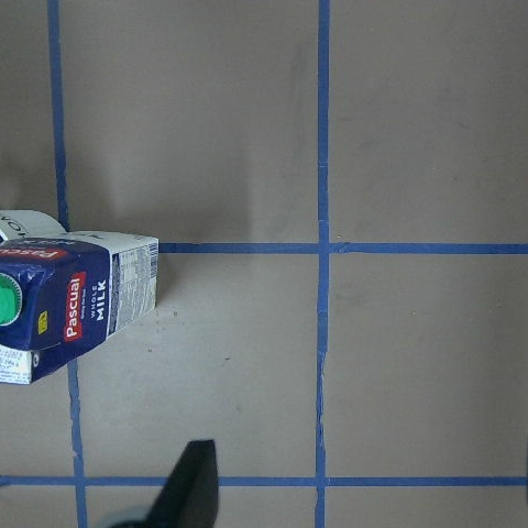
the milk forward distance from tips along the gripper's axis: 161 millimetres.
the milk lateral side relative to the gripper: Left.
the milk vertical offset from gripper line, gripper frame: 9 millimetres up.
